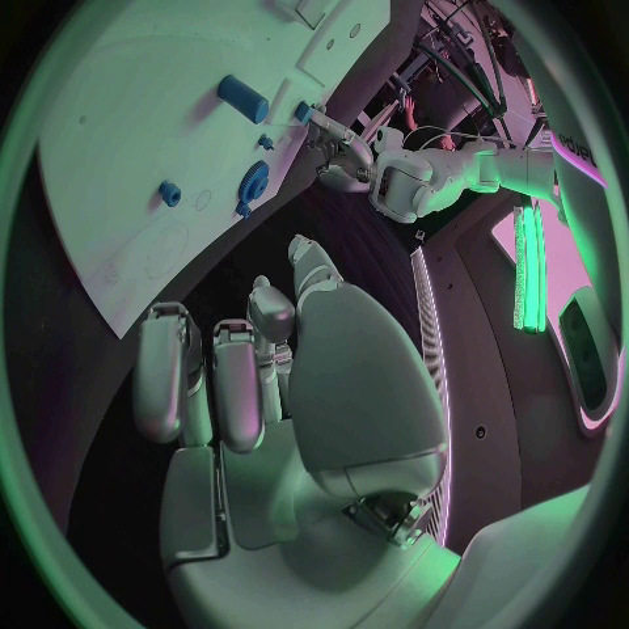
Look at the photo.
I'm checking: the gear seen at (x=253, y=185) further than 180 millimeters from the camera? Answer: Yes.
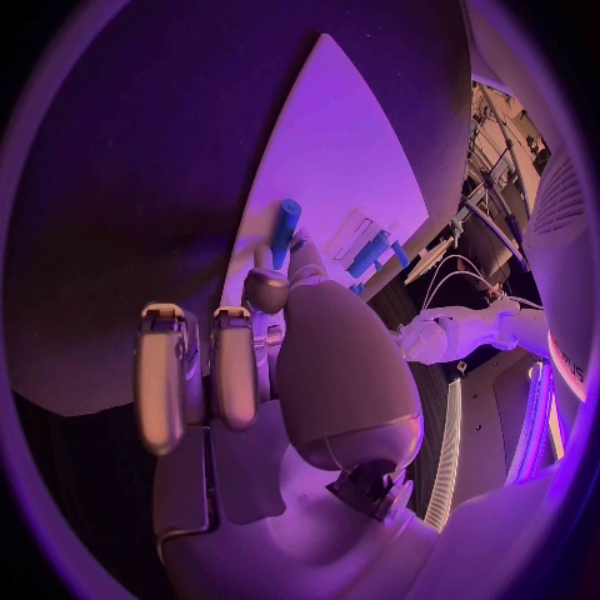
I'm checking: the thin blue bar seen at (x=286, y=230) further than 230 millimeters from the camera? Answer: No.
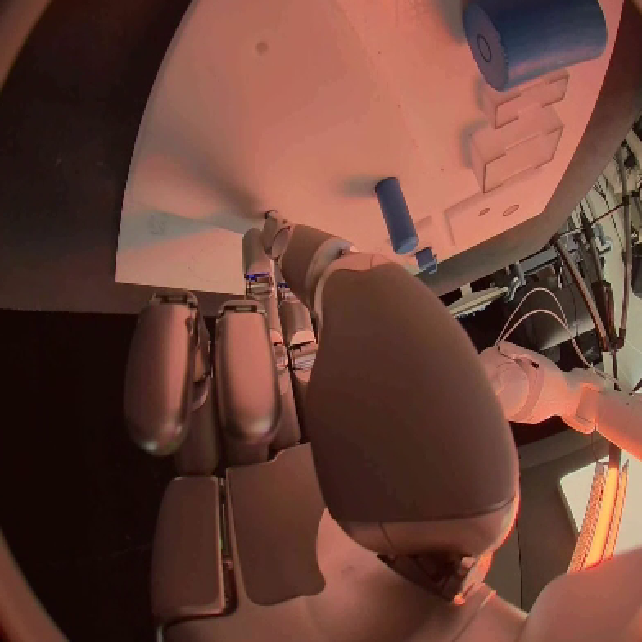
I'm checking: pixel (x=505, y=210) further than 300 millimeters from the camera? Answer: No.
